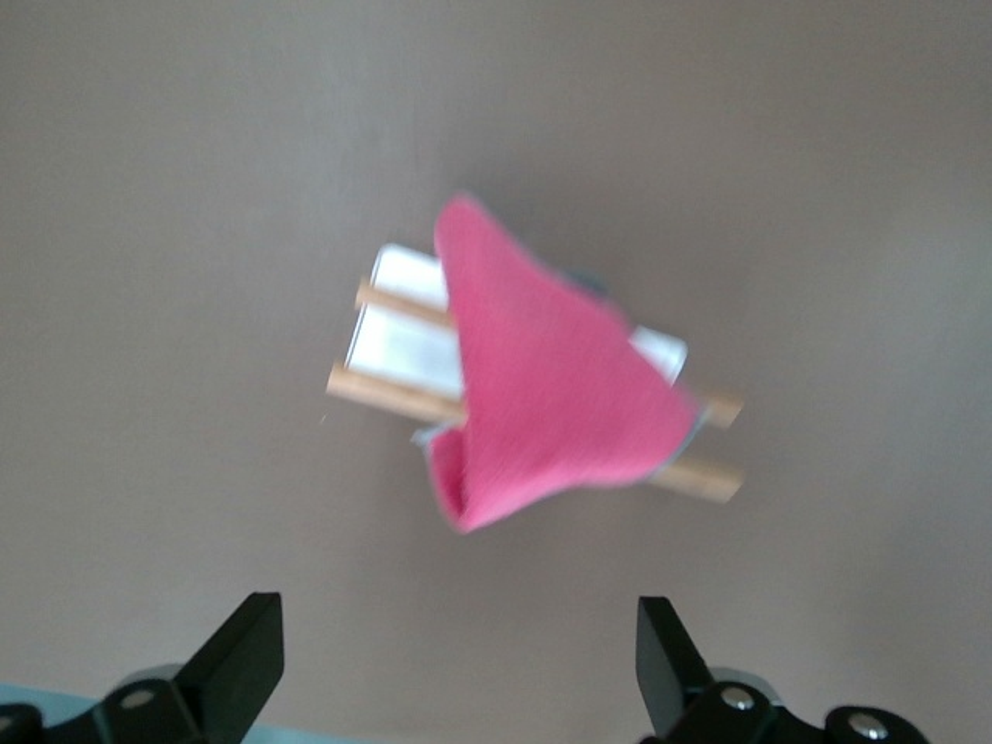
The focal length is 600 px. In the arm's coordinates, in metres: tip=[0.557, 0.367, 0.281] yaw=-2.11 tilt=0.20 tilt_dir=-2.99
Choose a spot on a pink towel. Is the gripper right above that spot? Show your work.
Pink towel: at (569, 409)
Spot straight below the gripper: (436, 376)
Offset right in the picture ~ 0.058 m
Offset up in the picture ~ 0.017 m, ignoring height (the point only appears below the landing spot because of the viewpoint)
Picture right, in the arm's axes = (cos(yaw), sin(yaw)) = (cos(-2.11), sin(-2.11)) = (-0.513, -0.858)
Picture up, in the arm's axes = (-sin(yaw), cos(yaw)) = (0.858, -0.513)
Move = offset right * picture right + offset up * picture up = 0.058 * (-0.513, -0.858) + 0.017 * (0.858, -0.513) = (-0.015, -0.058) m
New position = tip + move = (0.557, 0.367) + (-0.015, -0.058) = (0.542, 0.309) m
Distance to move = sqrt((-0.015)**2 + (-0.058)**2) = 0.060 m
Lined up (within 0.02 m)? 0.060 >= 0.02, so no
